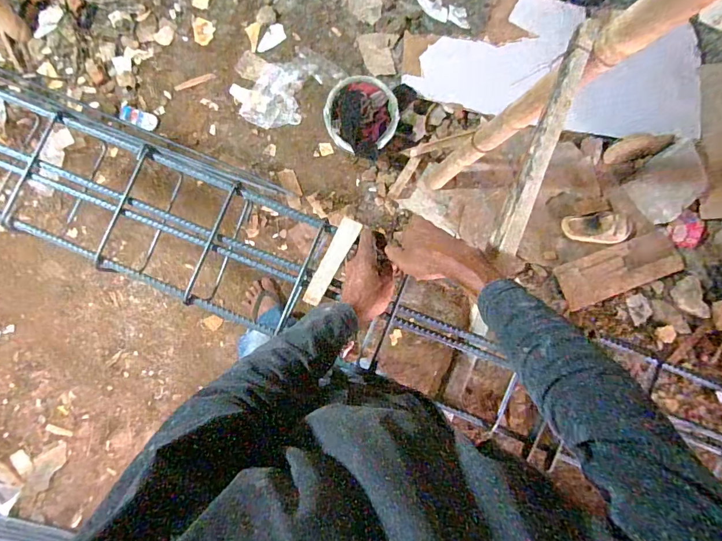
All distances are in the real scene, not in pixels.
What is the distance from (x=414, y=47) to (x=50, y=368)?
1.682 metres

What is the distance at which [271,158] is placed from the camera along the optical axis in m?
1.436

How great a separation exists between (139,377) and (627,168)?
1875 millimetres

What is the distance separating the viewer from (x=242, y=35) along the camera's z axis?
1.466m

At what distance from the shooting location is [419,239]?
0.549 metres

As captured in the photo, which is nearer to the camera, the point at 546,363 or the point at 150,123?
the point at 546,363

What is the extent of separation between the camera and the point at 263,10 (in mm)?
1479

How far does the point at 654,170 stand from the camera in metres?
1.553

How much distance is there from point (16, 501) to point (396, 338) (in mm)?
1288

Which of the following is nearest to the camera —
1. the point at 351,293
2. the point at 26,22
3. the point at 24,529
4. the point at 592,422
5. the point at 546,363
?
the point at 592,422

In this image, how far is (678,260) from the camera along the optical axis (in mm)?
1549

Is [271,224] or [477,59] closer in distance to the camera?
[271,224]

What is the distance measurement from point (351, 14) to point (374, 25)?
0.352 ft

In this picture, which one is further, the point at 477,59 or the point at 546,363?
the point at 477,59

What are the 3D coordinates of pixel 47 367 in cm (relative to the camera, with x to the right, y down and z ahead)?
(-101.9, 31.5, 123.7)

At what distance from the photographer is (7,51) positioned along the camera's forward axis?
51.02 inches

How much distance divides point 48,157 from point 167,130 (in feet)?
1.270

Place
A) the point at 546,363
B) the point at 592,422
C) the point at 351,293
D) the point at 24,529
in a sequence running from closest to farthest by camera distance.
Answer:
1. the point at 592,422
2. the point at 546,363
3. the point at 351,293
4. the point at 24,529

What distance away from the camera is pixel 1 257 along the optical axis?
4.130ft

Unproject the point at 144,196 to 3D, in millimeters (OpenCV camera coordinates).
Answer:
(-753, -257, 1331)

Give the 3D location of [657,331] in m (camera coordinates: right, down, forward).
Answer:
(1.025, 0.210, 1.490)

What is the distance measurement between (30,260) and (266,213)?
0.798 metres

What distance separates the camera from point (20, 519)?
1.158 m
